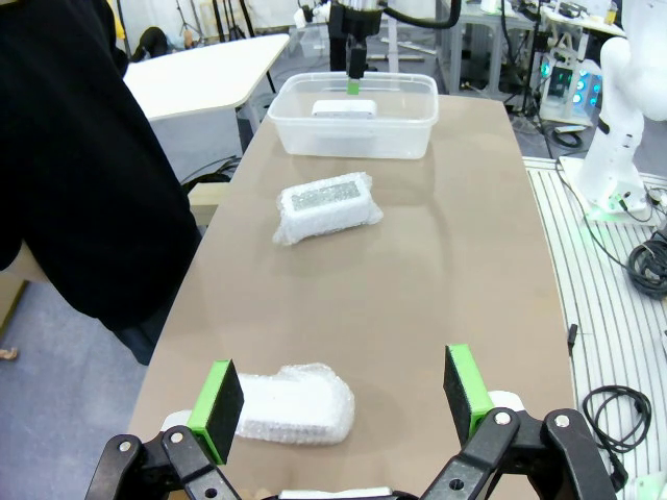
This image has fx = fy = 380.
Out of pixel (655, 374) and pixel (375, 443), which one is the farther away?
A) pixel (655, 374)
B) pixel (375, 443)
A
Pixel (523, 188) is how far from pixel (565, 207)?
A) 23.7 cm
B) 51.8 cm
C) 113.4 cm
A
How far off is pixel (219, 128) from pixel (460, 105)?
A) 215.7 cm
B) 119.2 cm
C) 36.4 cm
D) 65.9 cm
A
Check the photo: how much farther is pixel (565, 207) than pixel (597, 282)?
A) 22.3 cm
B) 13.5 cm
B
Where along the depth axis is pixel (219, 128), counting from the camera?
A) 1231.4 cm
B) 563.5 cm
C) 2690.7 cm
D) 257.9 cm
D
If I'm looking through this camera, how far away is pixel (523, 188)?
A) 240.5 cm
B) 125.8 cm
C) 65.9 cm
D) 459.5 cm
C
